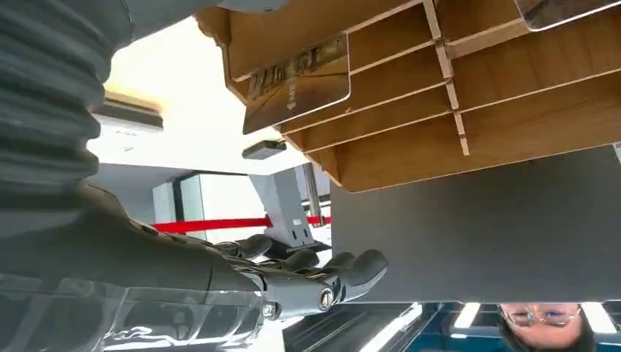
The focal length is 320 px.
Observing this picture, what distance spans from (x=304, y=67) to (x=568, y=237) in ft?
0.848

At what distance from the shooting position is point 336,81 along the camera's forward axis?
133mm

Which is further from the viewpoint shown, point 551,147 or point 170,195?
point 170,195

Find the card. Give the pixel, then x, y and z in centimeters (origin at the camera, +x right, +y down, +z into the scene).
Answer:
(299,82), at (-0.6, -4.4, 14.5)

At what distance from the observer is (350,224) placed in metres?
0.357

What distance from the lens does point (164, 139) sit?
1.513ft

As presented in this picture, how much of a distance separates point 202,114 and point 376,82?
0.274 meters

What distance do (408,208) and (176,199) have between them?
147.36 inches

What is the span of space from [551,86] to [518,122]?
2.16 inches

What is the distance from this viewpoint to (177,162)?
0.585 m

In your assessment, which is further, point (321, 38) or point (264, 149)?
point (264, 149)

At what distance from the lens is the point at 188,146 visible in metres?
0.509

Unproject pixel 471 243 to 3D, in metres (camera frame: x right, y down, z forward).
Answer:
(0.147, 0.060, 0.289)

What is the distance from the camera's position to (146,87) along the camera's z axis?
1.025 feet

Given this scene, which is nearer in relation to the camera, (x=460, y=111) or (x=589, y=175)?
(x=460, y=111)

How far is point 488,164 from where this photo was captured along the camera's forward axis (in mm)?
223

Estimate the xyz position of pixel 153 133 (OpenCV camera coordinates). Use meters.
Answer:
(-0.181, -0.052, 0.362)

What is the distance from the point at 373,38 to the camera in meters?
0.162
